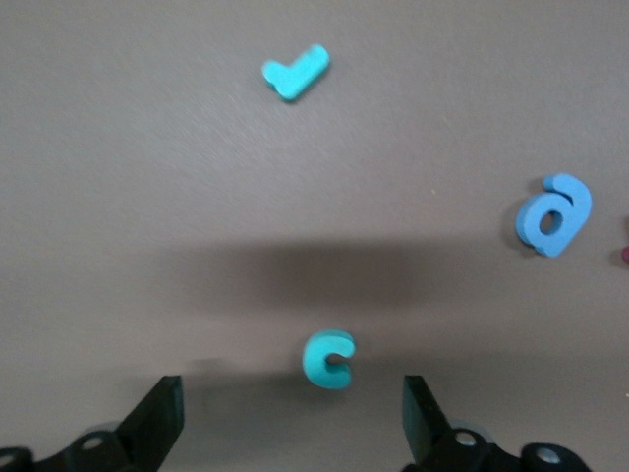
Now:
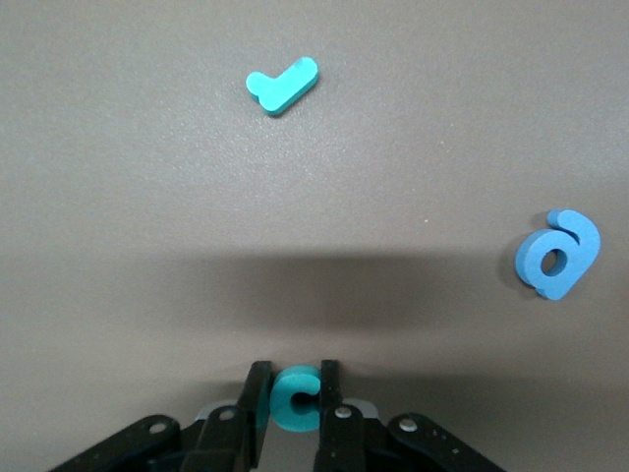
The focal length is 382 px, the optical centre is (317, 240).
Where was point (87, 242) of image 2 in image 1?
[123, 229]
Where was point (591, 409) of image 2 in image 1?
[588, 354]
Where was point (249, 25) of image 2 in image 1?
[261, 17]
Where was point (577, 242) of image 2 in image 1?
[571, 203]
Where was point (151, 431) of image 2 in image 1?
on the gripper
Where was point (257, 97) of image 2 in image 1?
[273, 85]
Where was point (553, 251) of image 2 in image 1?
[550, 212]
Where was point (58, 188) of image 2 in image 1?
[92, 180]
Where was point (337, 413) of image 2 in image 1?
on the gripper
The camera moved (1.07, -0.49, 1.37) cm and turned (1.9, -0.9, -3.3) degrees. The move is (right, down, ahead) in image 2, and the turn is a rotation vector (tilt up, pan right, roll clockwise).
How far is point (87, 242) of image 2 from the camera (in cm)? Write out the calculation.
Same point in image 1: (123, 229)
Lens distortion: small
Corrected for the turn = (123, 229) rotated by (-1.9, 0.9, 3.3) degrees = (131, 231)
Disparity in x = 131 - 87 = 44 px
Pixels from centre = 131 - 317 = -186 px
Depth = (focal length * move right - pixels from centre * move ahead) / disparity = (382 * 1.07 - (-186) * 1.37) / 44 = (408.74 - (-254.82)) / 44 = 663.56 / 44 = 15.1 cm
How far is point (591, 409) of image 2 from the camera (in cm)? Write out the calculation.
Same point in image 1: (588, 354)
Lens distortion: small
Corrected for the turn = (588, 354) rotated by (-1.9, 0.9, 3.3) degrees = (593, 385)
Disparity in y = 385 - 409 = -24 px
Pixels from centre = 385 - 240 = 145 px
Depth = (focal length * move down - pixels from centre * move ahead) / disparity = (382 * (-0.49) - 145 * 1.37) / (-24) = (-187.18 - 198.65) / (-24) = -385.83 / (-24) = 16.1 cm
